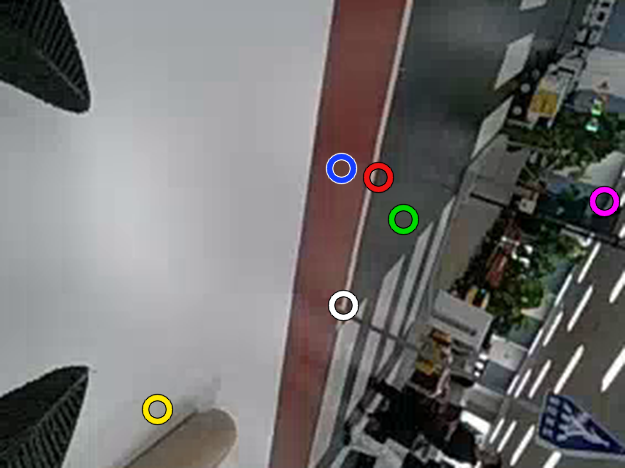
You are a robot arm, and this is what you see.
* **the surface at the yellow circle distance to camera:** 0.47 m
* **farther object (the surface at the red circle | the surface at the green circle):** the surface at the green circle
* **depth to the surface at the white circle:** 3.91 m
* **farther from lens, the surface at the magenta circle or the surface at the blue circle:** the surface at the magenta circle
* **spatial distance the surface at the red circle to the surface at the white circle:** 1.10 m
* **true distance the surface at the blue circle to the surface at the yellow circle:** 2.42 m
